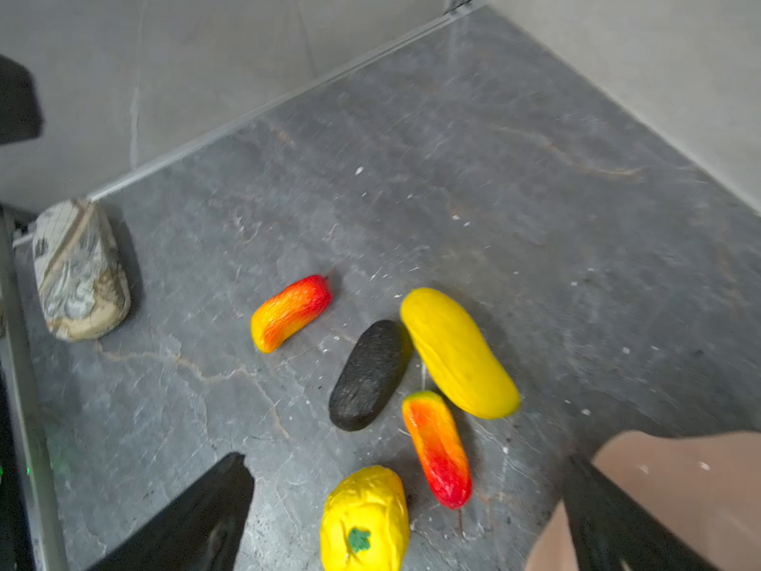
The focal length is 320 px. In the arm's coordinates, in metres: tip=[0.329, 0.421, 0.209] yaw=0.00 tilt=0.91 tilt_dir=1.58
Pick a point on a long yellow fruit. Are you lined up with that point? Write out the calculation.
Long yellow fruit: at (469, 373)
Spot straight below the gripper: (412, 451)
Error right in the picture ~ 0.045 m
Error up in the picture ~ 0.051 m
Picture right, in the arm's axes = (cos(yaw), sin(yaw)) = (cos(0.00), sin(0.00)) = (1.000, 0.000)
Picture up, in the arm's axes = (-sin(yaw), cos(yaw)) = (0.000, 1.000)
Move = error right * picture right + error up * picture up = 0.045 * (1.000, 0.000) + 0.051 * (0.000, 1.000) = (0.045, 0.051) m
Target = tip + move = (0.329, 0.421) + (0.045, 0.051) = (0.374, 0.472) m
Length of the move = sqrt(0.045**2 + 0.051**2) = 0.068 m
Lined up (within 0.02 m)? 0.068 >= 0.02, so no
